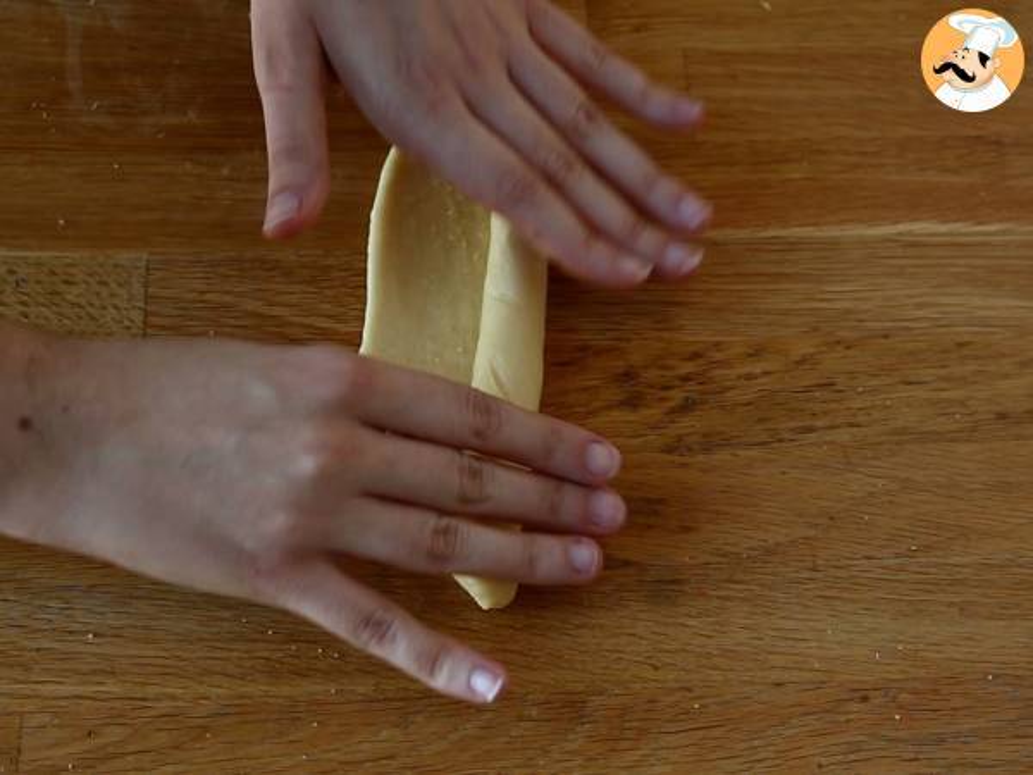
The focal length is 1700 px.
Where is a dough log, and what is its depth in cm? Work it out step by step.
Position in the image: (453, 298)
Opposite edges: (402, 154), (512, 598)
Apparent span = sqrt((512 - 402)^2 + (598 - 154)^2) = 457 px
Actual span: about 14.5 cm
Distance from the camera = focal length * actual span / apparent span = 1700 * 14.5 / 457 = 53.9 cm
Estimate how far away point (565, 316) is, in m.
0.56
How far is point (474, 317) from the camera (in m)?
0.54
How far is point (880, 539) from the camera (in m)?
0.54
